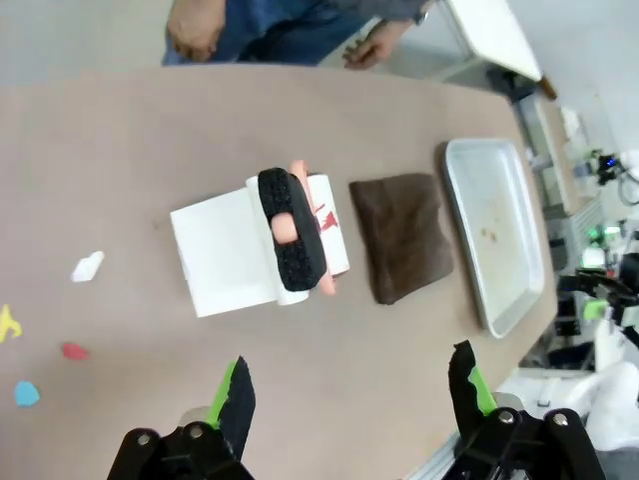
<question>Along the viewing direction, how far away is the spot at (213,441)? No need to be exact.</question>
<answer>The depth of the spot at (213,441) is 9 cm.</answer>
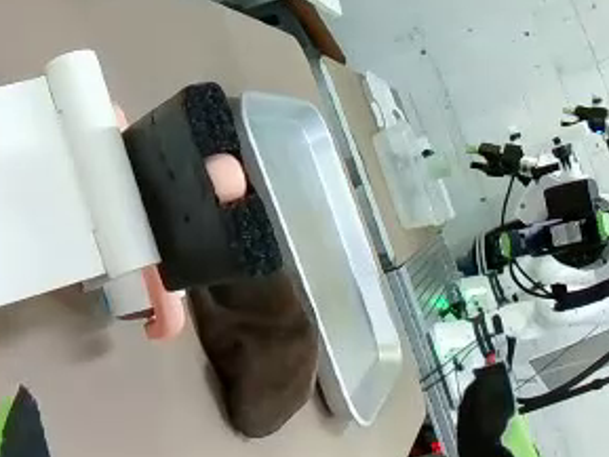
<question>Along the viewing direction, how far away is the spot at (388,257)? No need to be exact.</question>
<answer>The depth of the spot at (388,257) is 211 cm.</answer>
